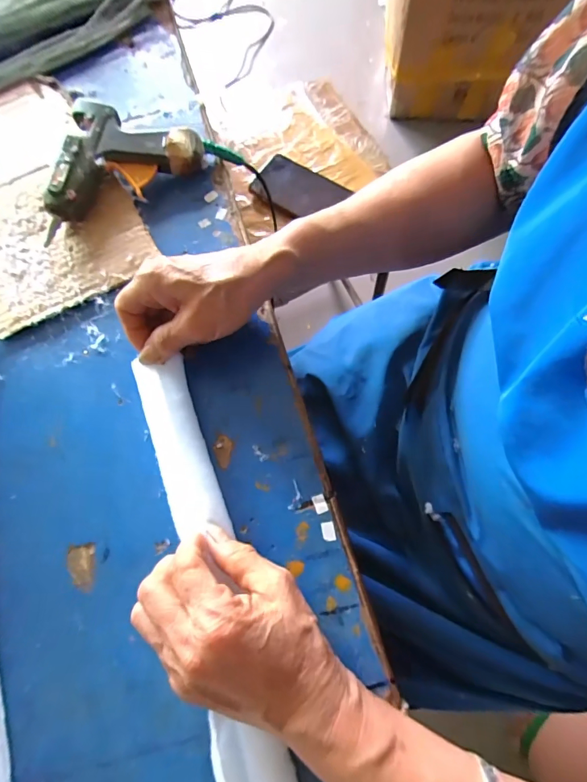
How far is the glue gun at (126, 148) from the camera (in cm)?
35.0
